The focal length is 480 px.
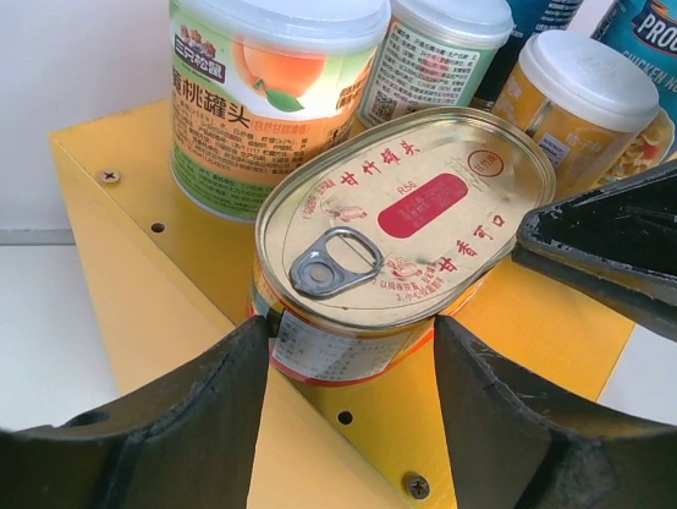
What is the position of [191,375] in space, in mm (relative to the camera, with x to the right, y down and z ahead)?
(-30, 25, 98)

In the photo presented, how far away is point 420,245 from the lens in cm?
15.3

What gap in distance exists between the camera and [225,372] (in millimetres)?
101

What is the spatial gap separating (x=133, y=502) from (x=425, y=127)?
164mm

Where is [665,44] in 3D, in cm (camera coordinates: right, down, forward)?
(16.6, -10.6, 23.6)

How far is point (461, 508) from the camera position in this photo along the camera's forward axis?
11.0cm

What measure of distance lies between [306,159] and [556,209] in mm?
92

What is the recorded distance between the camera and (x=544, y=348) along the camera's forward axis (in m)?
0.200

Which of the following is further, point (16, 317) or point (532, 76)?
point (16, 317)

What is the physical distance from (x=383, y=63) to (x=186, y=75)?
0.112 metres

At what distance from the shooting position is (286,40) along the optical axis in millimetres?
142

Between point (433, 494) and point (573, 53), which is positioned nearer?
point (433, 494)

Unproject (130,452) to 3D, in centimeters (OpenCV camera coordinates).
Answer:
(-2.6, 2.5, 5.9)

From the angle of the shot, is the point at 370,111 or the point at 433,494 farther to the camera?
the point at 370,111

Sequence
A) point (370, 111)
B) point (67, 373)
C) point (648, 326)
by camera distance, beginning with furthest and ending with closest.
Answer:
1. point (67, 373)
2. point (370, 111)
3. point (648, 326)

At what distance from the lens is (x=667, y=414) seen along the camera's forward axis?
0.629 meters

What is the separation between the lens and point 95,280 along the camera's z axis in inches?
10.70

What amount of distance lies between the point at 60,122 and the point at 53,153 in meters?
0.319

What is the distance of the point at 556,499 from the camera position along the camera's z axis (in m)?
0.058

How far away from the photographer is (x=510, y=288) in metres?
0.217

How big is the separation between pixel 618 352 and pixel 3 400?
1.693ft

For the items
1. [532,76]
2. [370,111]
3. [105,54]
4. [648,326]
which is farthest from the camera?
[105,54]

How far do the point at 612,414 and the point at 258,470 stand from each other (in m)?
0.210
